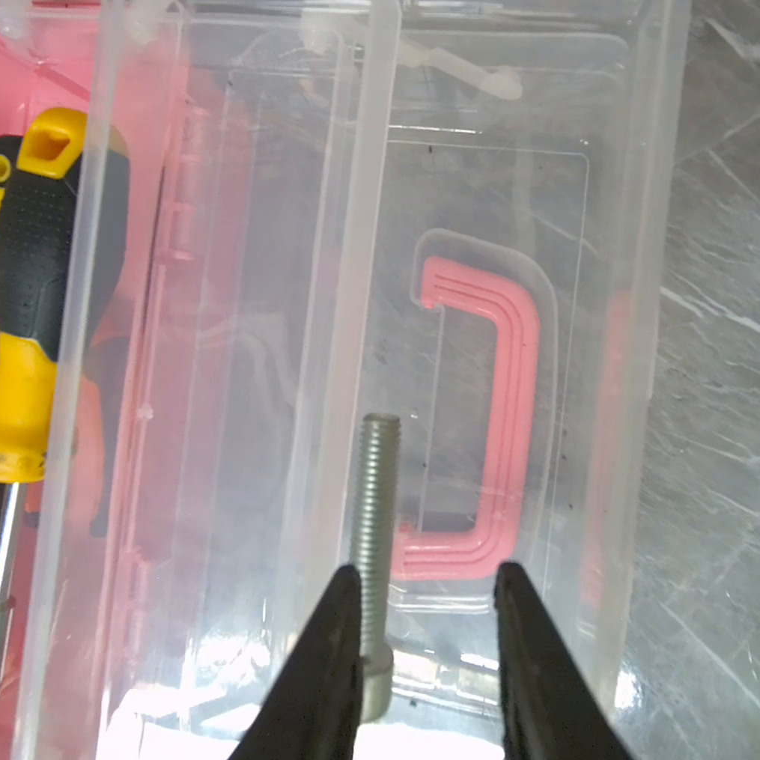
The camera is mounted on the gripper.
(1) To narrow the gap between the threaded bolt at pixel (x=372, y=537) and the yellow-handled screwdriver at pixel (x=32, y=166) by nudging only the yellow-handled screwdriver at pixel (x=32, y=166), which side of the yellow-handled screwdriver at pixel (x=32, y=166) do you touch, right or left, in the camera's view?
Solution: left
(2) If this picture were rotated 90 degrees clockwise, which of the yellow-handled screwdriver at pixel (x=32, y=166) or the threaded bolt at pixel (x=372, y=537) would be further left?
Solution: the threaded bolt
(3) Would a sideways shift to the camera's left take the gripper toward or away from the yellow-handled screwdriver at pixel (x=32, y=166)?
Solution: toward
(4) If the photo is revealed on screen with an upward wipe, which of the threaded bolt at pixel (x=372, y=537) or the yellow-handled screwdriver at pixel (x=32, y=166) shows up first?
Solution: the threaded bolt
